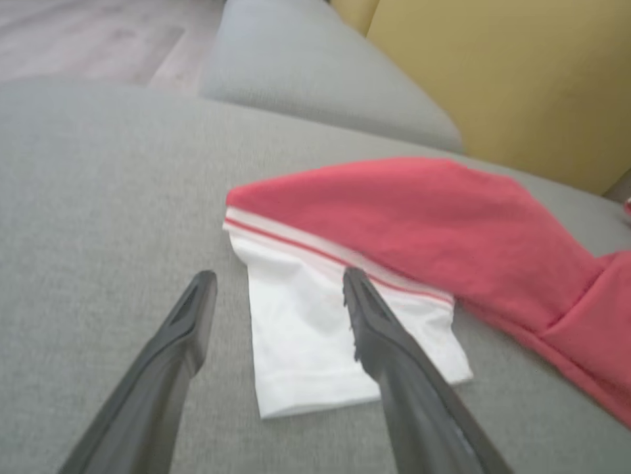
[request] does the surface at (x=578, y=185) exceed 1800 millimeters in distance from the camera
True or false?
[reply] false
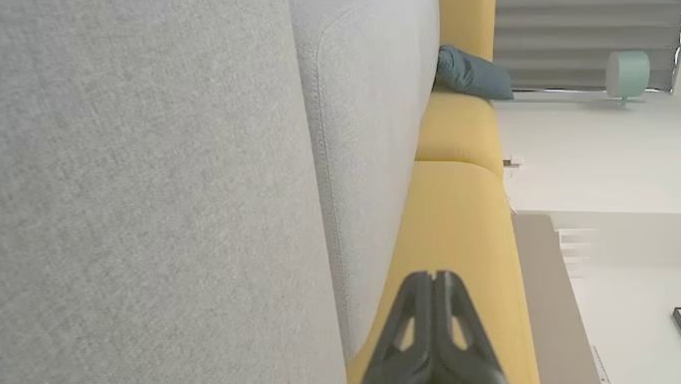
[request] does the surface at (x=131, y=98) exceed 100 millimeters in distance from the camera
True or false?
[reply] true
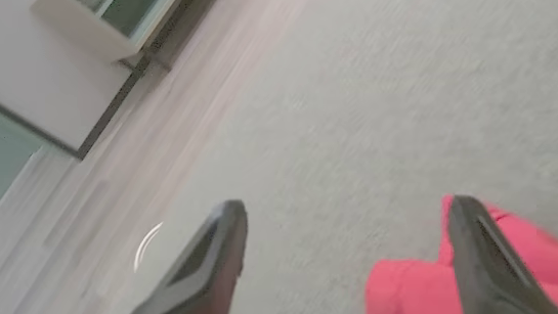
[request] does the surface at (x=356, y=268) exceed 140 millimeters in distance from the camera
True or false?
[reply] true
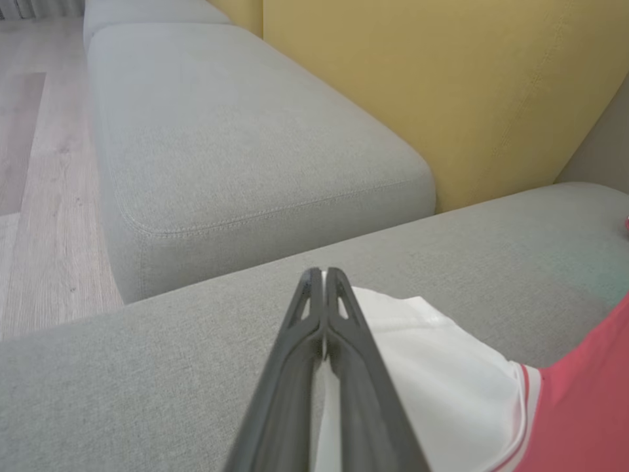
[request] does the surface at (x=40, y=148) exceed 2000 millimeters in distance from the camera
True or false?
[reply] false
